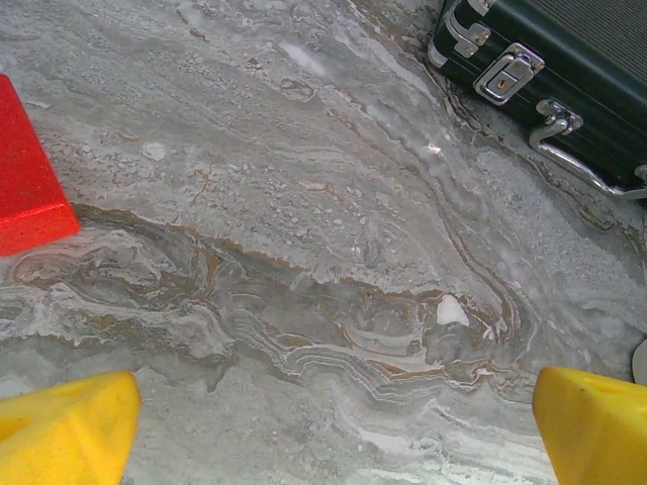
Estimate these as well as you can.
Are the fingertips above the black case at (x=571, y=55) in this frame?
No.
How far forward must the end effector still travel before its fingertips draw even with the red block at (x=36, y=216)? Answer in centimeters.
Roughly 6.2 cm.
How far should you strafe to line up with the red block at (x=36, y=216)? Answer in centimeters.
Left: 10.8 cm.
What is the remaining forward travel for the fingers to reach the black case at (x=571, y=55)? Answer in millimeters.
Roughly 204 mm.
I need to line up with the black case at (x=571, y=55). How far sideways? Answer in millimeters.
Right: 148 mm.
